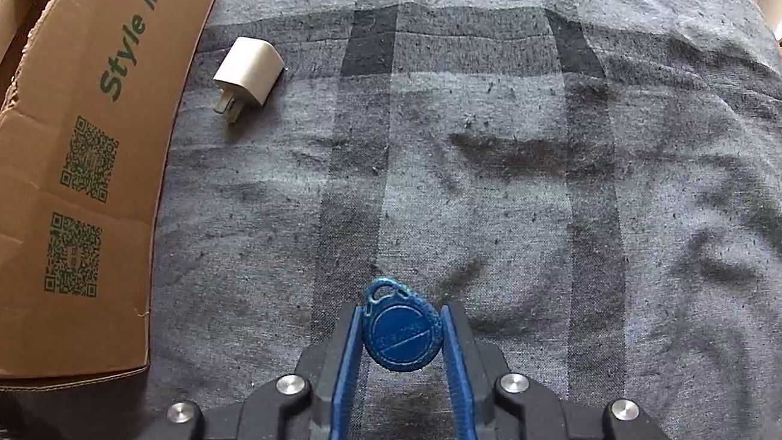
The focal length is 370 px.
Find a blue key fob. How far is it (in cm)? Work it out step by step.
Position in the image: (400, 323)
Endpoints: (364, 307), (436, 354)
Apparent span = √((436 − 364)² + (354 − 307)²) = 86 px
Real span ≈ 2.7 cm
Distance from the camera = focal length × real span / apparent span = 370 × 2.7 / 86 = 11.6 cm
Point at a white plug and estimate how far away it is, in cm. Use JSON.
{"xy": [250, 70], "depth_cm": 17.1}
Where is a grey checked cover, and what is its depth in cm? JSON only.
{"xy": [534, 108], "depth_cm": 17.3}
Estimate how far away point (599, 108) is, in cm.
17.0
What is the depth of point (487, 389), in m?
0.075
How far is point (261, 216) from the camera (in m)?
0.169
